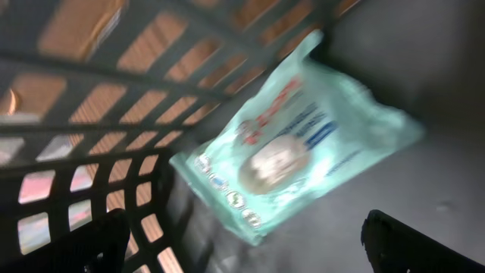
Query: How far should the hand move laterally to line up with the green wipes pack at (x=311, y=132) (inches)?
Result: Just about 1.3 inches right.
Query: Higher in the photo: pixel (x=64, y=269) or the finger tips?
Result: The finger tips are higher in the photo.
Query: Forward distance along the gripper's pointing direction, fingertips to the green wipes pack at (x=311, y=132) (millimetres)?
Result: Around 40 millimetres to go.
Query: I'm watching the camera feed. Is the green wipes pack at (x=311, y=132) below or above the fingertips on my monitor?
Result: The green wipes pack at (x=311, y=132) appears above the fingertips in the photo.
